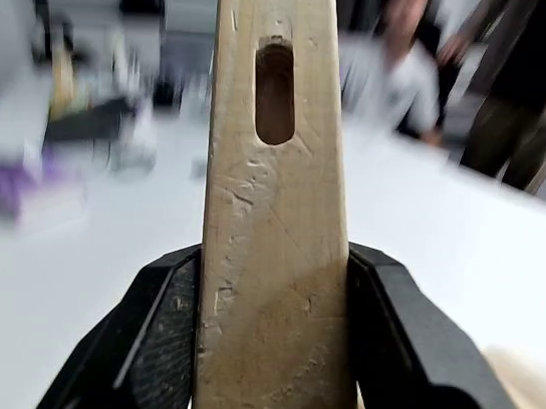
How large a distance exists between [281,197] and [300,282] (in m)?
0.023

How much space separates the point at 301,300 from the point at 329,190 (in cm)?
3.1

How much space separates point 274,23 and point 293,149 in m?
0.042

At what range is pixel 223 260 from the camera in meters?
0.079

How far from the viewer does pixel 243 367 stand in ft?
0.237

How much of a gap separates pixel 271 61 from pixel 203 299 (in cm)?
7.8

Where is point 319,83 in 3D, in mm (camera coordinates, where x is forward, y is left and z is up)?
(94, -14, 36)

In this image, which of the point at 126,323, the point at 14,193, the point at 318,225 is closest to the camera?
the point at 126,323

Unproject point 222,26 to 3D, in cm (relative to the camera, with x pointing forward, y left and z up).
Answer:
(10.0, 1.6, 5.5)

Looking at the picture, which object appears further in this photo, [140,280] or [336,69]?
[336,69]

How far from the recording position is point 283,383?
71 mm

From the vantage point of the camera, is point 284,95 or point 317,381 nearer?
point 317,381

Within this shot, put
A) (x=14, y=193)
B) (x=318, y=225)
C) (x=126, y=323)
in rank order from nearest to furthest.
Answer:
(x=126, y=323)
(x=318, y=225)
(x=14, y=193)

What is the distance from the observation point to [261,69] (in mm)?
104

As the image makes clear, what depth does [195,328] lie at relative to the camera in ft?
0.250

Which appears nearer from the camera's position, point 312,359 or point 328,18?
point 312,359

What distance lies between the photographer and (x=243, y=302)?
7.6 cm

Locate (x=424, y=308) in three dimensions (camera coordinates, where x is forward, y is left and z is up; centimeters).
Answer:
(6.0, -3.0, -2.1)

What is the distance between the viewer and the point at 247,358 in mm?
73

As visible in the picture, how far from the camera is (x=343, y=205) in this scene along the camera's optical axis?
0.276ft

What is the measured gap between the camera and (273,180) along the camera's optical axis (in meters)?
0.085

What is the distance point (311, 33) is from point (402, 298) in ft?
0.268

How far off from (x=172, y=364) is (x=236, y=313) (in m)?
0.019
